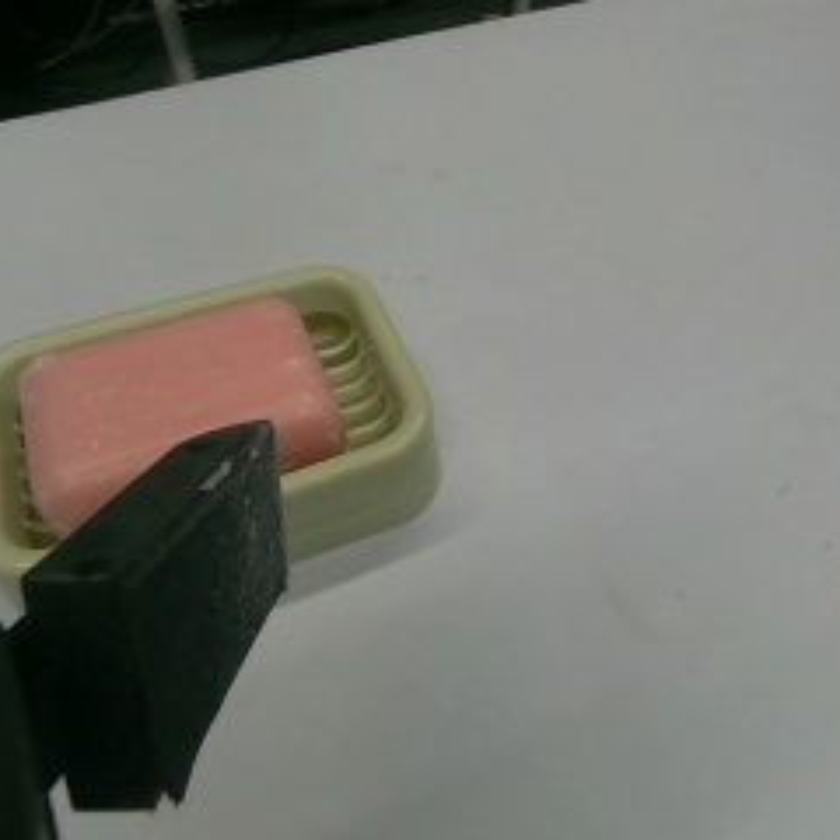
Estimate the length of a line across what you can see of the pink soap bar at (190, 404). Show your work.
Actual size ~ 7.5 cm
Edges: (27, 451), (319, 368)
Apparent size = sqrt((319 - 27)**2 + (451 - 368)**2) = 304 px
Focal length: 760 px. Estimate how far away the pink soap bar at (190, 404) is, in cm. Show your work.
Distance from the camera = focal length * actual size / apparent size = 760 * 7.5 / 304 = 18.8 cm
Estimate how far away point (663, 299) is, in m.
0.297
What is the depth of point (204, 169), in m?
0.333
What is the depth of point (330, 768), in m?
0.187
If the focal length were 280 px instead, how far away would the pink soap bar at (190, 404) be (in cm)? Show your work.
Distance from the camera = focal length * actual size / apparent size = 280 * 7.5 / 304 = 6.9 cm
